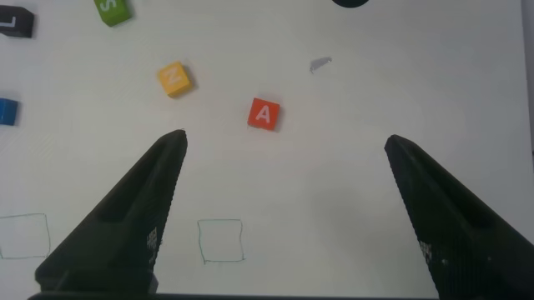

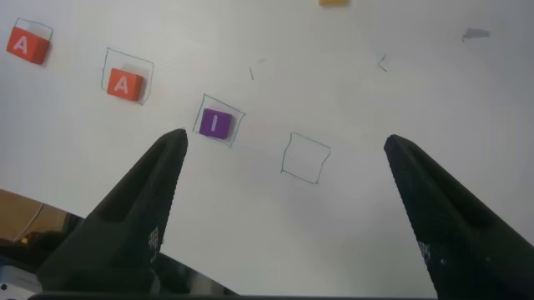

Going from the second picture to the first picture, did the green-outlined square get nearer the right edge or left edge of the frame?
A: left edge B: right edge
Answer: A
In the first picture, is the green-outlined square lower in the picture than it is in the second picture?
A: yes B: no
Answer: A
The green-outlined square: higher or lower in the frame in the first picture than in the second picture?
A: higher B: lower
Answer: B
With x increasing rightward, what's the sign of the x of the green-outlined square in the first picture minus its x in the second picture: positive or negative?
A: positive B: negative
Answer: B
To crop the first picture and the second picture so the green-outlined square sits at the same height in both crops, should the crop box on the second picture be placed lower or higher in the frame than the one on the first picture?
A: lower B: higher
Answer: B
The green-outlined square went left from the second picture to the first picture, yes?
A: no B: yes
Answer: B
